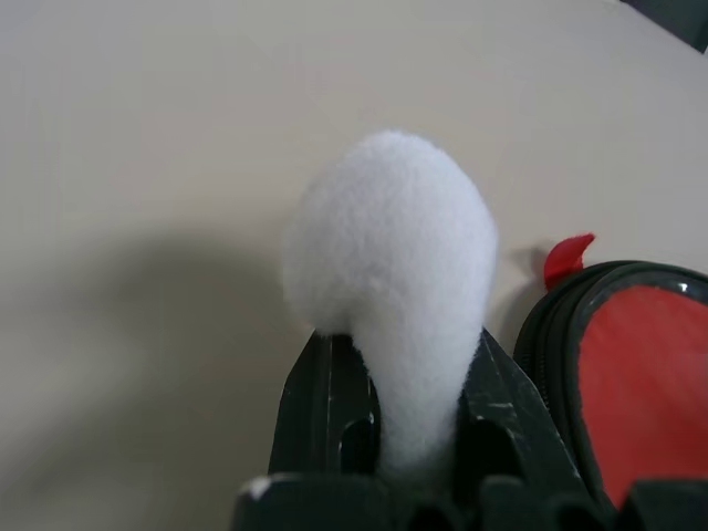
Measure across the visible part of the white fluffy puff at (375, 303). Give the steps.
True span ≈ 3.2 cm
Opposite edges: (284, 284), (482, 326)
Span in the image = √((482 - 284)² + (326 - 284)²) = 202 px
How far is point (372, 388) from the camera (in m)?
0.06
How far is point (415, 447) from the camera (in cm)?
6.1
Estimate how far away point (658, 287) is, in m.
0.17
